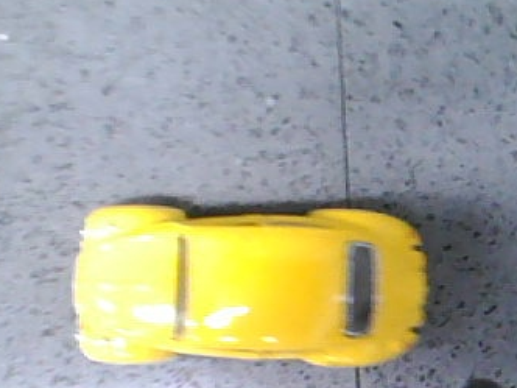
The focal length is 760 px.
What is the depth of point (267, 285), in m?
0.21
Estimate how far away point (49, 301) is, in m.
0.25
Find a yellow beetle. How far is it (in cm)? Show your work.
Position in the image: (321, 285)
Opposite edges: (75, 283), (425, 288)
Size in pixels = √((425 - 75)² + (288 - 283)²) = 350 px
Physical size ≈ 10.1 cm
Distance from the camera = focal length × physical size / size in pixels = 760 × 10.1 / 350 = 21.9 cm
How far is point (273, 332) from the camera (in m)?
0.21
